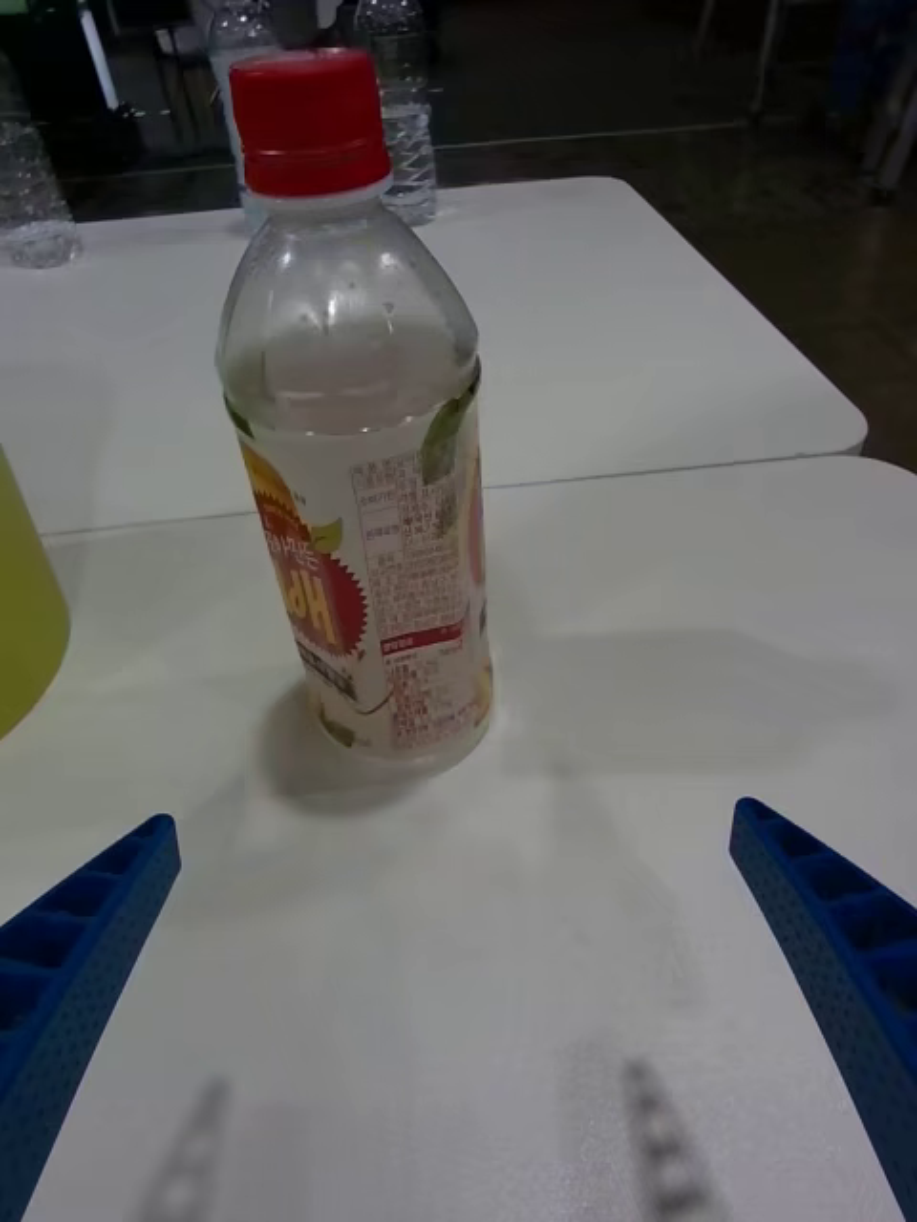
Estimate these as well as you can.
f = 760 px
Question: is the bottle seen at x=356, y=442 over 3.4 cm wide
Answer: Yes

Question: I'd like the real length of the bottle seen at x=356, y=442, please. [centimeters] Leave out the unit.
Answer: 19.6

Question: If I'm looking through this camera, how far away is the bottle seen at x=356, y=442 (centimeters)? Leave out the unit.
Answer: 18.0

